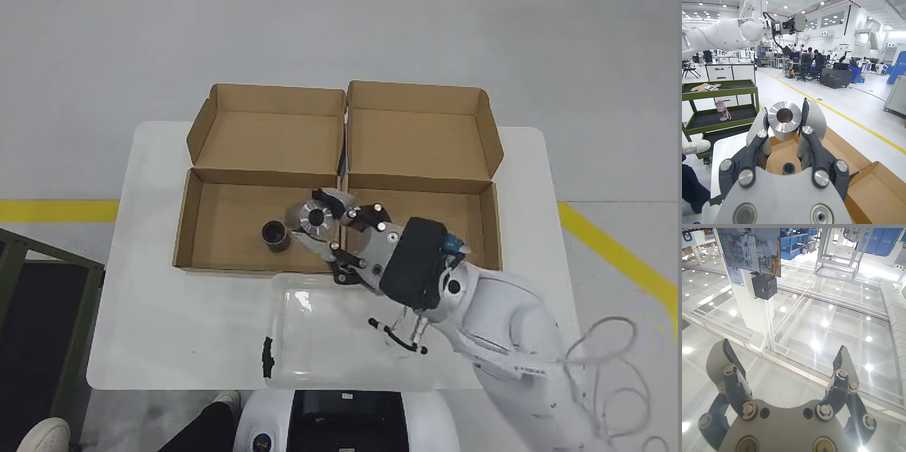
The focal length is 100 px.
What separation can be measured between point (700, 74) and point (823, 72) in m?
4.62

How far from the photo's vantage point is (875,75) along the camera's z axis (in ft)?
18.66

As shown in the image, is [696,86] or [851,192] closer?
[851,192]

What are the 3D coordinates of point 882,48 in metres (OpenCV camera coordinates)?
(4.798, -3.405, 5.109)

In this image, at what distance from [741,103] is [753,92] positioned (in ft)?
3.72

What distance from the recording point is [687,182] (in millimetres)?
476

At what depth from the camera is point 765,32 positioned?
408 mm

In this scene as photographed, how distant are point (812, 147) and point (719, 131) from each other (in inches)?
56.43

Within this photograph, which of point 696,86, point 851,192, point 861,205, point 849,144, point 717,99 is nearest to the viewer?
point 861,205

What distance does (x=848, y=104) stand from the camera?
8.120 ft

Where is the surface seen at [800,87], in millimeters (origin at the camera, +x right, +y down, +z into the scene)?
(197, -789, 3286)

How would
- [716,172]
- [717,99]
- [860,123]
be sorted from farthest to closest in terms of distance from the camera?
[860,123] → [717,99] → [716,172]

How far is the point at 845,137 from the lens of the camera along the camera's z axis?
149.3cm

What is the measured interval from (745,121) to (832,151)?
0.81 metres

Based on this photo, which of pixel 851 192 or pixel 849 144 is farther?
pixel 849 144

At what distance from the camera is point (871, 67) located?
18.787 feet

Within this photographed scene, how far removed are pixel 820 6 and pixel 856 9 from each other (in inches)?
77.28

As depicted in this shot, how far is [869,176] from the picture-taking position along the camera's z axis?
423mm

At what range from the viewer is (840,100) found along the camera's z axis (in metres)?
2.62

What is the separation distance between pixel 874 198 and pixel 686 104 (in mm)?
3055

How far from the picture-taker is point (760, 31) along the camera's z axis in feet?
1.33

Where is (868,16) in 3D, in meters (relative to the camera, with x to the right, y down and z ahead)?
(3.807, -4.855, 4.607)

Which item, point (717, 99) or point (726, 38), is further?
point (717, 99)
